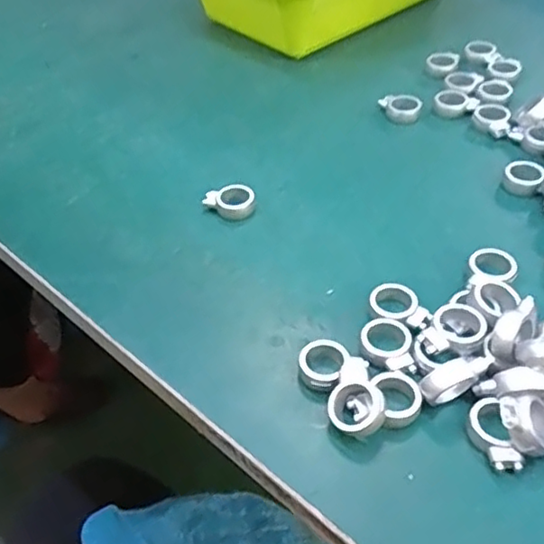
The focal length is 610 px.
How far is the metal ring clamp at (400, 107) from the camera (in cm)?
47.8
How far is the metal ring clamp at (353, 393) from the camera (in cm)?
28.9
